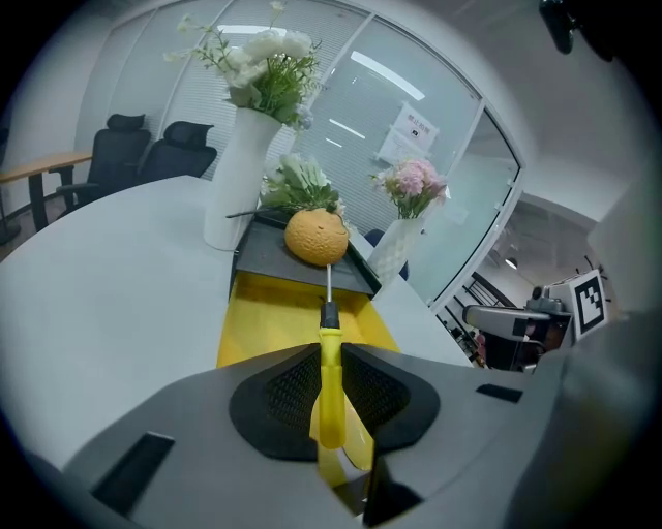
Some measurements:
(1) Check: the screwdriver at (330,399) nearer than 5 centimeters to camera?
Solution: No
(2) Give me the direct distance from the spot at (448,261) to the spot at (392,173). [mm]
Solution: That's roughly 1798 millimeters.
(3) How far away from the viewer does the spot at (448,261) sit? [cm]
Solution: The spot at (448,261) sits about 150.8 centimeters away.
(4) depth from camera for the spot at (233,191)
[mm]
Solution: Close to 209 millimeters.
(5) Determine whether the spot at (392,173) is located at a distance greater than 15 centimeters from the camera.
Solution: Yes
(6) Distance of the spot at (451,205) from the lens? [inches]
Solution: The spot at (451,205) sits about 47.4 inches away.
